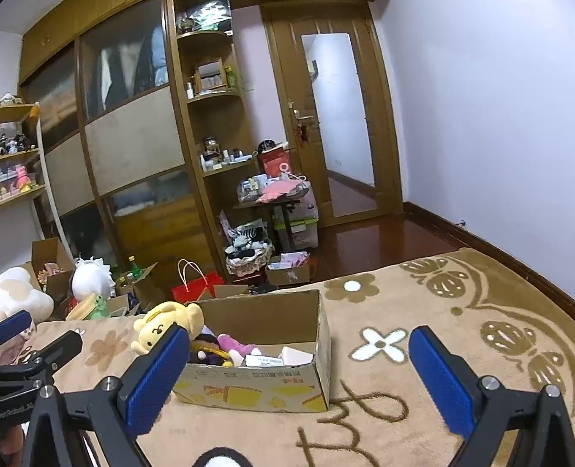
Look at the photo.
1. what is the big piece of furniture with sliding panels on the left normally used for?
It's used for storing clothes and other household items.
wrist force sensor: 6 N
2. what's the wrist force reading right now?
6 N
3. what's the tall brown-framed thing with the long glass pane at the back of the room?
a door
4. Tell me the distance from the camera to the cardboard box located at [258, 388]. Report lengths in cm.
27.6 centimetres
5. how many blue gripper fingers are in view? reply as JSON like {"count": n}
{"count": 2}
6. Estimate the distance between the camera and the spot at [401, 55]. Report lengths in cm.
154.3 centimetres
